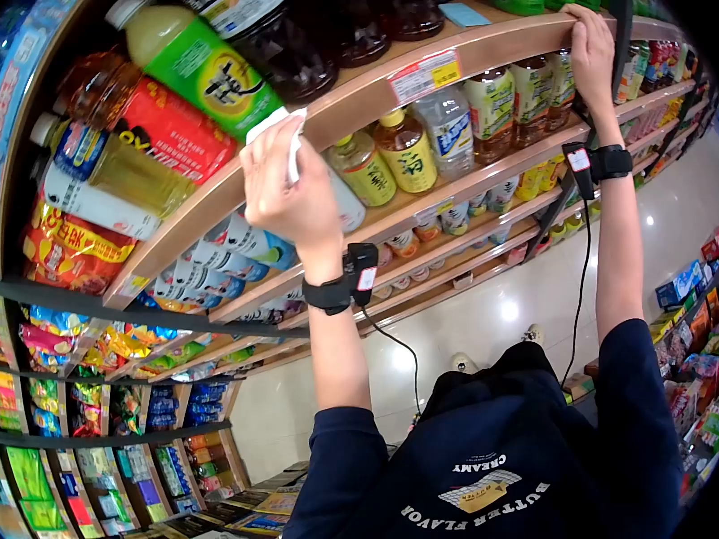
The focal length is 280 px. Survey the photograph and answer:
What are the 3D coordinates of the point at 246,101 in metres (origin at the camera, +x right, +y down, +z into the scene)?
(-0.094, -0.146, 0.191)

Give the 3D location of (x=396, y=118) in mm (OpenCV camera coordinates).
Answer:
(46, -175, 287)

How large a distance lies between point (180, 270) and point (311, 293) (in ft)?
0.853

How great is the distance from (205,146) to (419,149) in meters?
0.252

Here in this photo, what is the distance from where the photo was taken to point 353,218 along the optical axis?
0.430 meters

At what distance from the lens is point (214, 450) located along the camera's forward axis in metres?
1.301

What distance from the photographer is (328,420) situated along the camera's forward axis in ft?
0.927

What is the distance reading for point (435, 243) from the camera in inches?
25.84

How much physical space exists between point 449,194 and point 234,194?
1.029ft

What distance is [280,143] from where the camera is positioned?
0.622 feet

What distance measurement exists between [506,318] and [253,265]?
2039 millimetres

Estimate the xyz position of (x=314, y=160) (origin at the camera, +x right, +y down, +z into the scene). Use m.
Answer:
(-0.035, -0.088, 0.208)

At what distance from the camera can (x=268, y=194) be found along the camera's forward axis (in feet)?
0.606

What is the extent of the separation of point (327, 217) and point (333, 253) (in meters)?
0.036

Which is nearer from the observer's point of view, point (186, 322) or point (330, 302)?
point (330, 302)

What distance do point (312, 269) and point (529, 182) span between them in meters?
0.542

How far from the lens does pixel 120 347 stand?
508 millimetres

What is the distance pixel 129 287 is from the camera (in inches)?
11.48

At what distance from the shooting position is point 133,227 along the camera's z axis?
9.67 inches
